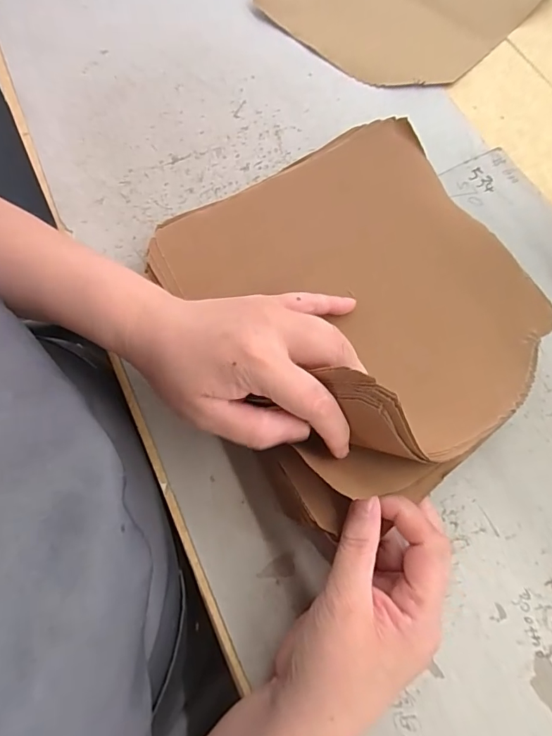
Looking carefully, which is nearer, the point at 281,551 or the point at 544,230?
the point at 281,551

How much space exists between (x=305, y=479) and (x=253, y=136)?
1.000ft

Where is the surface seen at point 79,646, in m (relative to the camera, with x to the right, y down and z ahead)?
(-0.077, 0.109, 0.193)

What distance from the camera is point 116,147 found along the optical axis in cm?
40.3

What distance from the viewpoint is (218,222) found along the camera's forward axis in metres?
0.34

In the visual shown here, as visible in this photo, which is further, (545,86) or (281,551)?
(545,86)

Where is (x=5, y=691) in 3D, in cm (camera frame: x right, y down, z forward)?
(-9.6, 11.4, 17.7)

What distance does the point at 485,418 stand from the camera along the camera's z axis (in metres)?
0.29

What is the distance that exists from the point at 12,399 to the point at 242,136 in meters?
0.31

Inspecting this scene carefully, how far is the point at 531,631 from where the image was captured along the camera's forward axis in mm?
294

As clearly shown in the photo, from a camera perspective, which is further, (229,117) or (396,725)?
(229,117)

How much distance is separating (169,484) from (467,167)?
35.4 centimetres

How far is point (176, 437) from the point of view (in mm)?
332

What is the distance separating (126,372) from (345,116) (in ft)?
0.98

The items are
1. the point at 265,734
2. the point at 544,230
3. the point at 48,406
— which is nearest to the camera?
the point at 48,406

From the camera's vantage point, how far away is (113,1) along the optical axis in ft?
1.45

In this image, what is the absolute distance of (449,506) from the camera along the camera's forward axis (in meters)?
0.32

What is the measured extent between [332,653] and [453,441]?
133 mm

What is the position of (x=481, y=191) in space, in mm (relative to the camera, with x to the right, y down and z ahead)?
(176, -152, 373)

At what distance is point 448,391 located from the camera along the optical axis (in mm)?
297

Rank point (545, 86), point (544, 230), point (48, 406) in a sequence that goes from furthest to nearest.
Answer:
point (545, 86) > point (544, 230) > point (48, 406)

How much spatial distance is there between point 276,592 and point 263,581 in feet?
0.03

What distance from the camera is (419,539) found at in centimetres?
25.0
